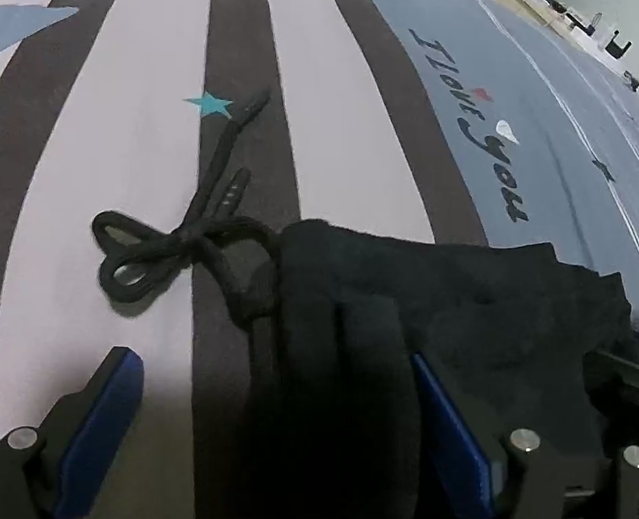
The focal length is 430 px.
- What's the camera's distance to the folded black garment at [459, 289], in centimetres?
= 16
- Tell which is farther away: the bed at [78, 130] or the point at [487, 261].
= point at [487, 261]
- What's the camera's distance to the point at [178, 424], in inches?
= 4
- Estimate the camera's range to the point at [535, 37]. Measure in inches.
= 21
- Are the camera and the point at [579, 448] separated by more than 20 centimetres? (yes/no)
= No
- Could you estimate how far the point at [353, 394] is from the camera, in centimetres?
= 11
